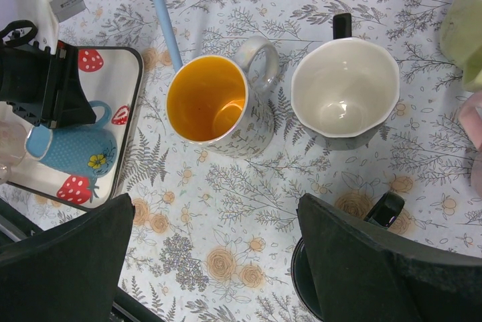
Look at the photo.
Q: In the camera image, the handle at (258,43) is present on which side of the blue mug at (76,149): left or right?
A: Right.
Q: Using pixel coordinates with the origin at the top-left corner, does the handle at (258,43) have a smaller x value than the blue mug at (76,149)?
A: No.
